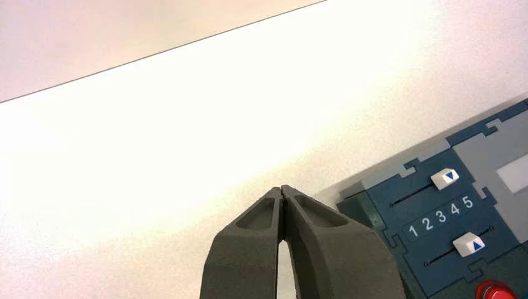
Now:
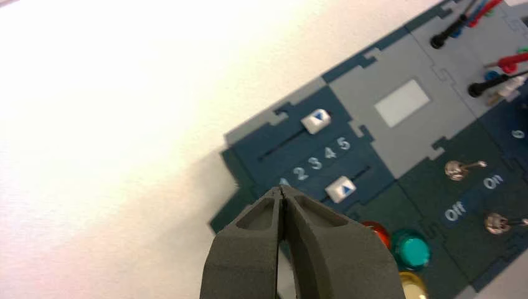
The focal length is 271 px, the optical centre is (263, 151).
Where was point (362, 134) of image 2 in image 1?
[485, 196]
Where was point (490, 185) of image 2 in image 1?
out of view
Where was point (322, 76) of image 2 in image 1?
[447, 140]
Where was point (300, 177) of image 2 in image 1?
[427, 227]
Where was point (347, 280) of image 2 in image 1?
on the gripper
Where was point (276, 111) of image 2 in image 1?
[405, 165]
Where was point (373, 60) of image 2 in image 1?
[495, 129]
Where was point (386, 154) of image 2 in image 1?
[510, 218]
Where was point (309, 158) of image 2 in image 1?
[436, 211]
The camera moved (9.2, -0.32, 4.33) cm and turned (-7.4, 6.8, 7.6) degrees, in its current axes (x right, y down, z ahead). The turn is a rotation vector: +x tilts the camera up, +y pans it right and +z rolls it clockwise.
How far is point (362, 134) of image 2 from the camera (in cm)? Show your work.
Same point in image 1: (485, 196)
Lens distortion: small
Corrected for the turn = (485, 196) rotated by (7.4, -6.8, -7.6) degrees = (436, 133)
Disparity in x = 436 - 362 = 74 px
Pixels from centre = 436 - 263 = 173 px
Depth = (focal length * move right - pixels from centre * move ahead) / disparity = (271 * 9.2 - 173 * 4.33) / 74 = (2493.2 - 749.09) / 74 = 1744.11 / 74 = 23.6 cm
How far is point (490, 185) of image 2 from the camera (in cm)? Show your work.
Same point in image 1: out of view, so can't triangulate
Estimated depth ≈ 23.0 cm
